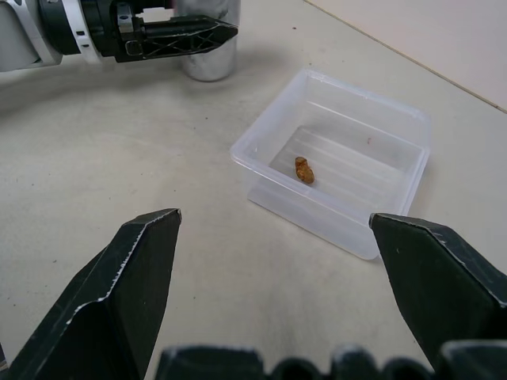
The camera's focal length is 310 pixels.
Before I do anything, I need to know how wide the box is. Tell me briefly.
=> About 11.9 cm.
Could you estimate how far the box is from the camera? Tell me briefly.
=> The depth is 25.7 cm.
